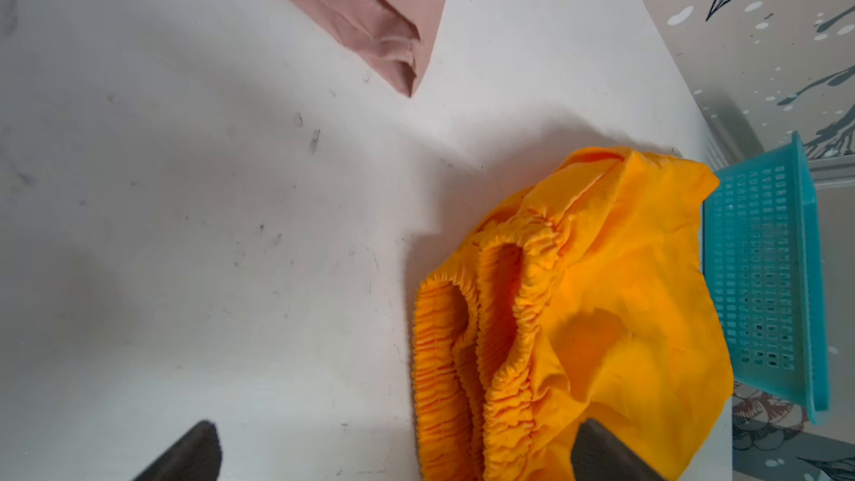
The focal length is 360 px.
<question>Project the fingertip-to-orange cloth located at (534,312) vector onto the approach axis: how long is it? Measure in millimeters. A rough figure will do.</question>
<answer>70 mm</answer>
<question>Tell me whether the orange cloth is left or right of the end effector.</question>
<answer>Right</answer>
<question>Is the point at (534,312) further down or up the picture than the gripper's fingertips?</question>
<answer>Up</answer>
